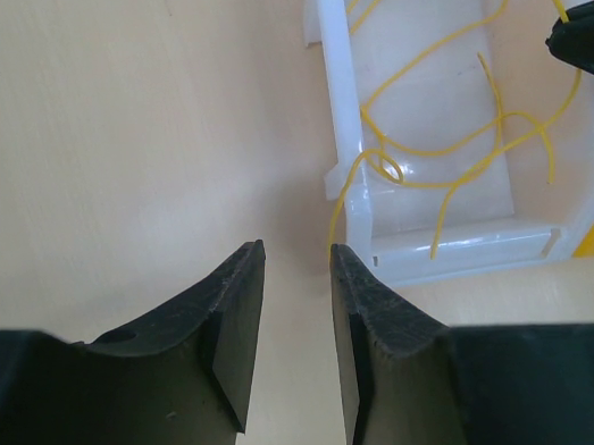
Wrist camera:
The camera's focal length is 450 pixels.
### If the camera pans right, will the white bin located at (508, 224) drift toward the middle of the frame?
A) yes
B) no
A

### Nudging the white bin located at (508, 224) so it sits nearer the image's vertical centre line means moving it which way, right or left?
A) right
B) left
B

